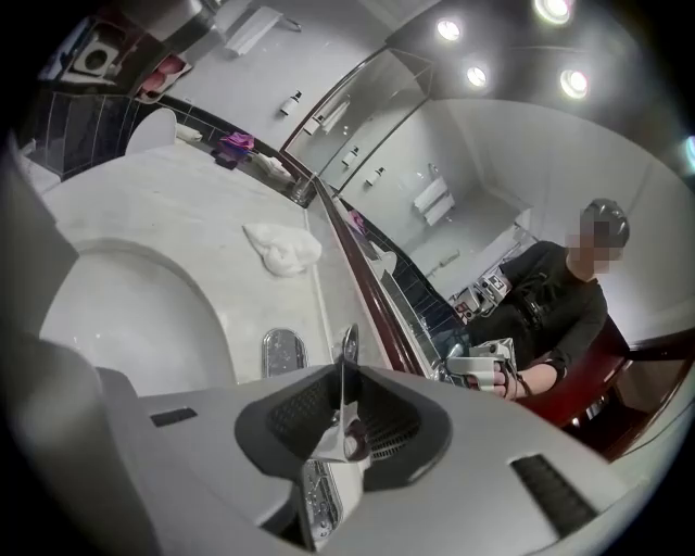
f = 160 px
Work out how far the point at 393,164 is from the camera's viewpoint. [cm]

111.5 cm.

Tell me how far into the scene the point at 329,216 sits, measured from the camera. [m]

0.477 m.

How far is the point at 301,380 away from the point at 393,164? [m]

1.474 m.

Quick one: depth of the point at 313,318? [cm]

29.9 cm.

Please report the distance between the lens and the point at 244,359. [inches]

6.6 in.

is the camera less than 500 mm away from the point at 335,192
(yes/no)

No.

